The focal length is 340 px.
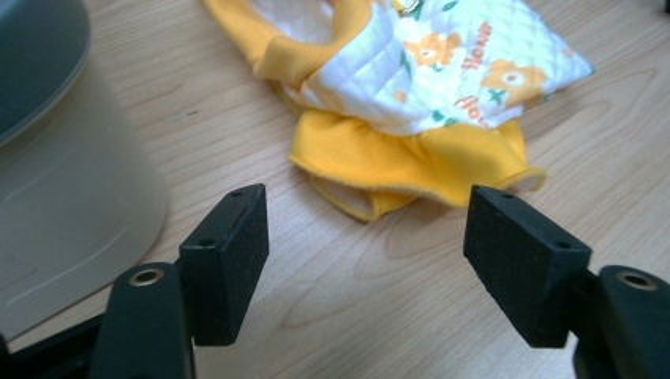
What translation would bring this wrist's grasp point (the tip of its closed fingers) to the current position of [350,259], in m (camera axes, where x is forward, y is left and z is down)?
(0.017, 0.004, 0.019)

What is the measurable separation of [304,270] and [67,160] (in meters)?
0.08

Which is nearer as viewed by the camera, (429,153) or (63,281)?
(63,281)

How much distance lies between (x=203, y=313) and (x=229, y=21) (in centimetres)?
15.1

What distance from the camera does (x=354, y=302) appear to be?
0.12 meters

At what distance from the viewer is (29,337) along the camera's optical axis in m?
0.11

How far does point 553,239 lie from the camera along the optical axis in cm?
6.7

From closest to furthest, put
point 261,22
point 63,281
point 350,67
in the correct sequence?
point 63,281, point 350,67, point 261,22

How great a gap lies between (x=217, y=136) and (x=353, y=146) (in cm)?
6.5

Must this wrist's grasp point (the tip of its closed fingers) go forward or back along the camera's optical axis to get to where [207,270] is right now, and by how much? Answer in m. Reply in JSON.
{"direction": "back", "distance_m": 0.048}

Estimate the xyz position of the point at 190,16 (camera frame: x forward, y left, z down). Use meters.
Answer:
(0.201, 0.085, -0.102)

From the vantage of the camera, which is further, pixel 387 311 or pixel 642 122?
pixel 642 122

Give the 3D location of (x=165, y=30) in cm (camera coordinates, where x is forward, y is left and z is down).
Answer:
(19.3, 9.7, -9.0)

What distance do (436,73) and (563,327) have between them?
13.1 cm

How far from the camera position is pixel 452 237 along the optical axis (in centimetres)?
13.9

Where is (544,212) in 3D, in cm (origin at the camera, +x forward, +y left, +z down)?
(14.8, -9.0, 1.0)

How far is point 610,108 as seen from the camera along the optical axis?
184 mm

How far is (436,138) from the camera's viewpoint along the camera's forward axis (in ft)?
0.42

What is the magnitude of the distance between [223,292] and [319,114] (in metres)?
0.09

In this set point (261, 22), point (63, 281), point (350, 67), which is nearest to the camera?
point (63, 281)

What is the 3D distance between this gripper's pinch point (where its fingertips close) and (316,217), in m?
0.03

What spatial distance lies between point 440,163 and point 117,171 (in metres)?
0.10

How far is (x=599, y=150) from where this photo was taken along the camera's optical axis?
0.551 ft

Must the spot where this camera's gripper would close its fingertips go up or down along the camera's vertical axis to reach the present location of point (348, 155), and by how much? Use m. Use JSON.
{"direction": "up", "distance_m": 0.021}

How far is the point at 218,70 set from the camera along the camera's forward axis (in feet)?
0.59

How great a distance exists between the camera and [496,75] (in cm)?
15.4
